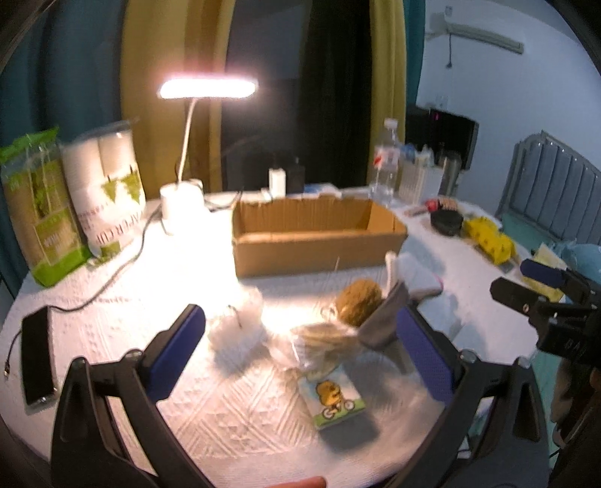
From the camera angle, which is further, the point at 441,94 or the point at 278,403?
the point at 441,94

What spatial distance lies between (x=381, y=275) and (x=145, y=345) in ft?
1.12

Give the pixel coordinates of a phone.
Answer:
[36,353]

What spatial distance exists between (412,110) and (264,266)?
1.74m

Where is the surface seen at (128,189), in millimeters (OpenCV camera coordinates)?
(-300, -93, 316)

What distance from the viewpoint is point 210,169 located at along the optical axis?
61.8 centimetres

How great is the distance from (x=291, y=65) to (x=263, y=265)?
902 millimetres

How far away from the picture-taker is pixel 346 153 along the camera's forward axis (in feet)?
3.73

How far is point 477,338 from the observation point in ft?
0.75

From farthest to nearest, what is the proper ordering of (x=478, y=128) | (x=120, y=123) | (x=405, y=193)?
(x=478, y=128), (x=405, y=193), (x=120, y=123)

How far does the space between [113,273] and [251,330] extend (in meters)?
0.26

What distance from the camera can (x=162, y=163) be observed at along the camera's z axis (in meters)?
0.48

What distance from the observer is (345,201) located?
16.38 inches

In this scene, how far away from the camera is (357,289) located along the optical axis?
0.787ft

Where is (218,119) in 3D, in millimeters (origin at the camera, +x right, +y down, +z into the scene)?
(-224, -340, 546)

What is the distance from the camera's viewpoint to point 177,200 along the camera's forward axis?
0.40 m

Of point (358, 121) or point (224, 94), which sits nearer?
point (224, 94)

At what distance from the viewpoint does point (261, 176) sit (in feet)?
3.12
